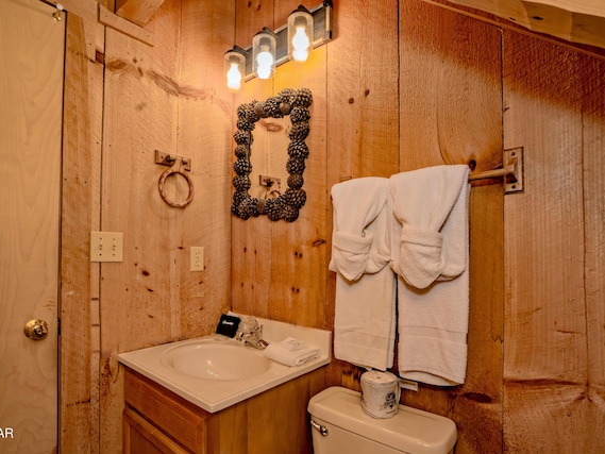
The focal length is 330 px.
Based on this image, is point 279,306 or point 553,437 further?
point 279,306

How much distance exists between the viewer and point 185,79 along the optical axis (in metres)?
1.52

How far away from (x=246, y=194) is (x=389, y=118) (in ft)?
2.47

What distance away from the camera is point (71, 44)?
1.20 metres

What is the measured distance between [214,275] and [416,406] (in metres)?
1.02

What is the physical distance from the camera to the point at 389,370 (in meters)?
1.09

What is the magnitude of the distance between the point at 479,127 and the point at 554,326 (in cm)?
58

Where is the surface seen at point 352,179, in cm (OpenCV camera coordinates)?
(19, -18, 122)

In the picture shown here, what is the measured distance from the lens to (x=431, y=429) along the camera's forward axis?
0.91 m

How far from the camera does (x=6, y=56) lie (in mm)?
1070

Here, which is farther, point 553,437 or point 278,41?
point 278,41

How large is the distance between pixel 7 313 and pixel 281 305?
927mm

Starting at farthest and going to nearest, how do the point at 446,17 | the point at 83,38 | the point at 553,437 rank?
the point at 83,38, the point at 446,17, the point at 553,437

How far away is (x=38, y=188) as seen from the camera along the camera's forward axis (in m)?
1.13

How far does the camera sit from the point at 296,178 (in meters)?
1.37

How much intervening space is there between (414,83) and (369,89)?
168mm

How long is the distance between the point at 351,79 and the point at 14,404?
1600mm

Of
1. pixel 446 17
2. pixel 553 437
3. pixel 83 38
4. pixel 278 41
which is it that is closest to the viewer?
pixel 553 437

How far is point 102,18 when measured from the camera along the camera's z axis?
4.20 ft

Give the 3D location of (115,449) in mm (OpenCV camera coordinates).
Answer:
(-720, 854, 1274)

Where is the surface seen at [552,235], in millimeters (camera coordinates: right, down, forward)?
(638, 22, 834)

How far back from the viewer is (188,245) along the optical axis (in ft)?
4.98

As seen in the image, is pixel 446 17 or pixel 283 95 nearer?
pixel 446 17
